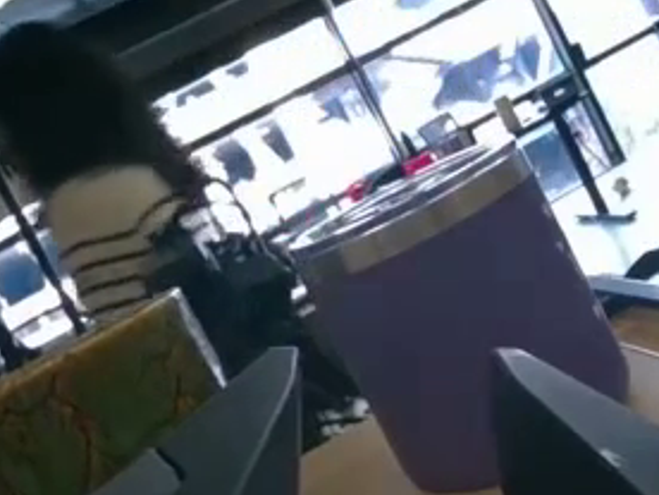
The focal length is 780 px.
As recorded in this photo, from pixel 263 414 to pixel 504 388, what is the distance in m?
0.04

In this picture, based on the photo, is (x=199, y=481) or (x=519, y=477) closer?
(x=199, y=481)

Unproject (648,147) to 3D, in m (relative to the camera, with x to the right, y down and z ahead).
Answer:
(2.002, -0.629, 4.841)

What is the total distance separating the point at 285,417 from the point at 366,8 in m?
4.94

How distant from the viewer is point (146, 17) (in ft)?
15.59

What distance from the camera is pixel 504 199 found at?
0.27 m

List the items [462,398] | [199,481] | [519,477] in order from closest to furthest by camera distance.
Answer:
[199,481] → [519,477] → [462,398]

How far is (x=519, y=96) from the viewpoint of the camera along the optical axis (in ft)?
15.86

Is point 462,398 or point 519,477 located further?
point 462,398

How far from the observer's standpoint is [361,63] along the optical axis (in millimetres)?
4790

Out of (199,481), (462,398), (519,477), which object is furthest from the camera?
(462,398)

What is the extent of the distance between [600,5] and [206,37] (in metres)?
2.44

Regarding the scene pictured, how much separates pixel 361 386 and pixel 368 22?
4724mm

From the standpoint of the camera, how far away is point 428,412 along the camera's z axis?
0.915 ft

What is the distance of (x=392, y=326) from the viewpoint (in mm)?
273

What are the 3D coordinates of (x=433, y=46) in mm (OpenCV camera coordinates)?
(644, -1240, 4811)

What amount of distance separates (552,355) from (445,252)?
0.176ft

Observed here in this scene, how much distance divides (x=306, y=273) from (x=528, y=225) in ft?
0.27

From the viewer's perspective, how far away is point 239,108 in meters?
4.82

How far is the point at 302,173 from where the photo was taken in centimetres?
484.4

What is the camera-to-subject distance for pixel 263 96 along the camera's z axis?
4813mm

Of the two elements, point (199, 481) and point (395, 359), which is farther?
point (395, 359)

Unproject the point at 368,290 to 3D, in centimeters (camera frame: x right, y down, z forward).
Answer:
(1.4, 1.5, 27.3)
